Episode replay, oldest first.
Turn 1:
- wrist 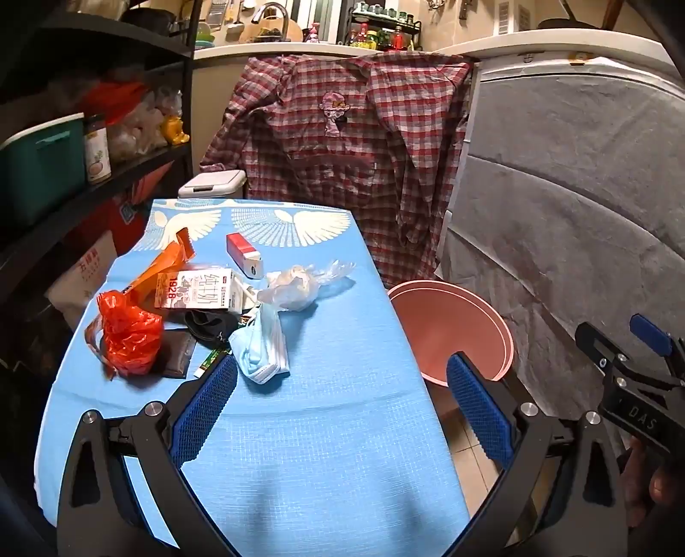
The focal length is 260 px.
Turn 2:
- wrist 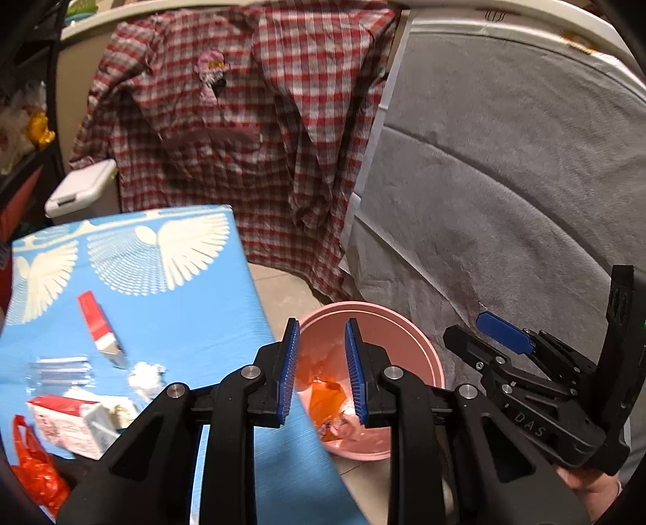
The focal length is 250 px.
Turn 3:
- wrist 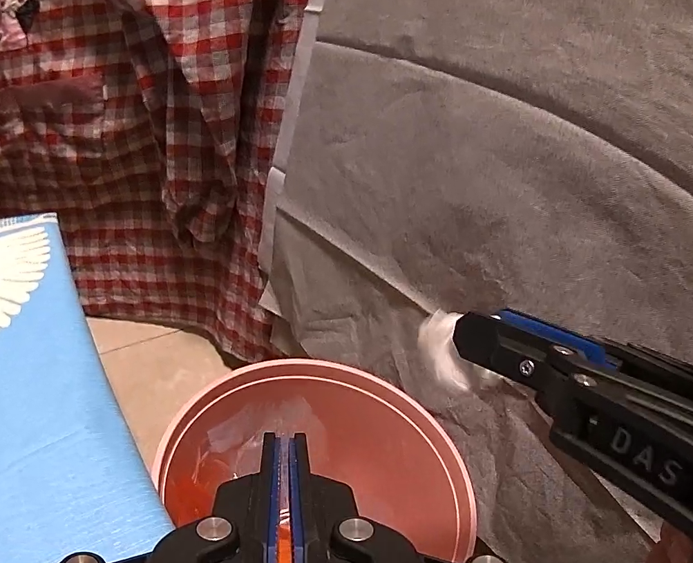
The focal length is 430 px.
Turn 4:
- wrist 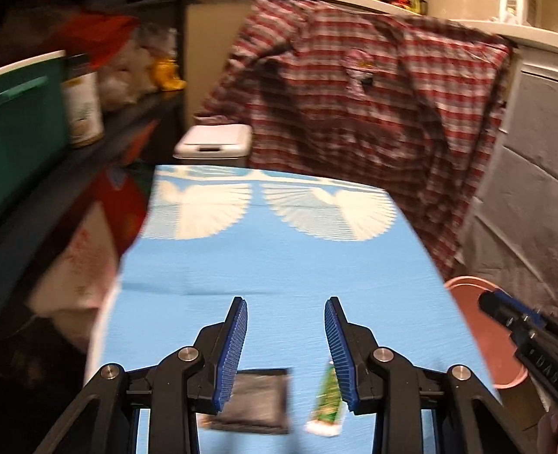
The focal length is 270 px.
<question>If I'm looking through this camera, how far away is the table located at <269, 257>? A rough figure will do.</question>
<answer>About 0.39 m from the camera.</answer>
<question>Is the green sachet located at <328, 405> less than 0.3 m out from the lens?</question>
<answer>Yep.</answer>
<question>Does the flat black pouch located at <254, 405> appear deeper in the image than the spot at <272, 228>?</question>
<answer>Nope.</answer>
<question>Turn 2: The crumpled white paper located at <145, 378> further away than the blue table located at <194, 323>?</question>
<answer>Nope.</answer>
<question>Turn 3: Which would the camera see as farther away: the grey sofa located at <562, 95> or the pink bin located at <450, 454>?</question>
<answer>The pink bin, by depth.</answer>
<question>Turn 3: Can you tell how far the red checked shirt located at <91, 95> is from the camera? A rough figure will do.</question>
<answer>It's 0.45 m away.</answer>
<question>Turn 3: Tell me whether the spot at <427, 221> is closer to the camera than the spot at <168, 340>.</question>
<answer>Yep.</answer>
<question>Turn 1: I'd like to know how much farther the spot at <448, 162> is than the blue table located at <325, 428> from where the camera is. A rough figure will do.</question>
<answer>The spot at <448, 162> is 0.40 m farther back.</answer>
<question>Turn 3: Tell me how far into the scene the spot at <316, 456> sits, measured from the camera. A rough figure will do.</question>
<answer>It's about 0.43 m away.</answer>
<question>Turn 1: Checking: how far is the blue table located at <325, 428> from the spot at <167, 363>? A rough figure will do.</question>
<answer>Looks like 0.19 m.</answer>
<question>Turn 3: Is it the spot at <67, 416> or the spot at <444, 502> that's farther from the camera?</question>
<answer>The spot at <444, 502> is further.</answer>
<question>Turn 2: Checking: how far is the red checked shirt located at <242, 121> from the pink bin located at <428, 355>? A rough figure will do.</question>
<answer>Around 0.63 m, point to point.</answer>
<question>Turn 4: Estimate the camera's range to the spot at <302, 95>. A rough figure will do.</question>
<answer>Maybe 0.74 m.</answer>
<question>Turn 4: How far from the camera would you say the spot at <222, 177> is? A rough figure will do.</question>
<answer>Roughly 0.52 m from the viewpoint.</answer>
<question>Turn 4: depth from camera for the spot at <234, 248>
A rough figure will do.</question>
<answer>I'd say 0.40 m.</answer>
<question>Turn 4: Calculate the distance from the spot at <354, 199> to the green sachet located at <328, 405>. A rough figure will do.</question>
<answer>Just about 0.41 m.</answer>
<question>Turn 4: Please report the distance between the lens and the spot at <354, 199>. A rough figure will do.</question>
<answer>It's roughly 0.54 m from the lens.</answer>
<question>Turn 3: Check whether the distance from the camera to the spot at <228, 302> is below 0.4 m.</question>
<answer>Nope.</answer>
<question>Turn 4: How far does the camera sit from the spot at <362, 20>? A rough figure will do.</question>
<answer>The depth is 0.56 m.</answer>
